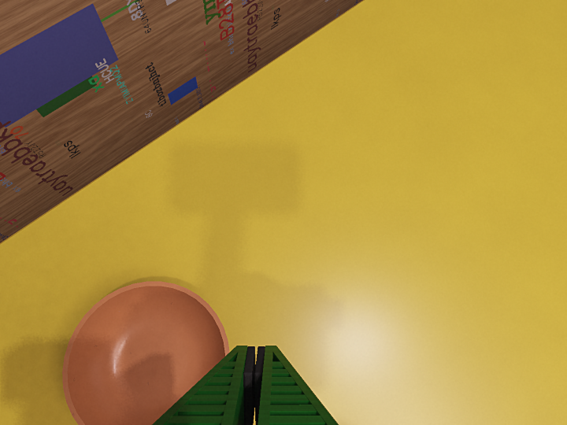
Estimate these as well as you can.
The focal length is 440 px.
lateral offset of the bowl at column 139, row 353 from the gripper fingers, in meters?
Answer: From here, 0.090m left.
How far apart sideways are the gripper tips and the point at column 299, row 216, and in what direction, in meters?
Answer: 0.020m right to line up with the point at column 299, row 216.
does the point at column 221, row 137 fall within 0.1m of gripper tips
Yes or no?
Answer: no
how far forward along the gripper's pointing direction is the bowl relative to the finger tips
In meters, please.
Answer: Roughly 0.159m ahead of the tips.
